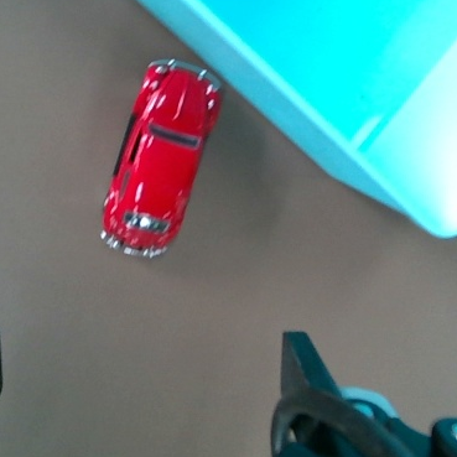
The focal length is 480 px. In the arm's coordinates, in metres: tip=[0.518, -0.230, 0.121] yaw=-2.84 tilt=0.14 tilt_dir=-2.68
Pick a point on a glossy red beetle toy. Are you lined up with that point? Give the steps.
Glossy red beetle toy: pixel (141, 217)
Where the gripper would land: (128, 250)
Error right in the image ≈ 0.007 m
Error up in the image ≈ 0.023 m
Image right, in the arm's axes = (cos(yaw), sin(yaw)) = (cos(-2.84), sin(-2.84)) = (-0.955, -0.297)
Image up, in the arm's axes = (-sin(yaw), cos(yaw)) = (0.297, -0.955)
Move = error right * image right + error up * image up = 0.007 * (-0.955, -0.297) + 0.023 * (0.297, -0.955) = (0.000, -0.024) m
Goal = tip + move = (0.518, -0.230) + (0.000, -0.024) = (0.518, -0.254) m
Distance to move = sqrt(0.000^2 + (-0.024)^2) = 0.024 m
Lined up (within 0.02 m)? 0.024 >= 0.02, so no
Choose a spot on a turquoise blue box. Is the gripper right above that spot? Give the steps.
Turquoise blue box: pixel (384, 6)
Where the gripper would land: (128, 250)
Error right in the image ≈ 0.164 m
Error up in the image ≈ 0.145 m
Image right, in the arm's axes = (cos(yaw), sin(yaw)) = (cos(-2.84), sin(-2.84)) = (-0.955, -0.297)
Image up, in the arm's axes = (-sin(yaw), cos(yaw)) = (0.297, -0.955)
Move = error right * image right + error up * image up = 0.164 * (-0.955, -0.297) + 0.145 * (0.297, -0.955) = (-0.114, -0.187) m
Goal = tip + move = (0.518, -0.230) + (-0.114, -0.187) = (0.404, -0.417) m
Distance to move = sqrt((-0.114)^2 + (-0.187)^2) = 0.219 m
Lined up (within 0.02 m)? 0.219 >= 0.02, so no
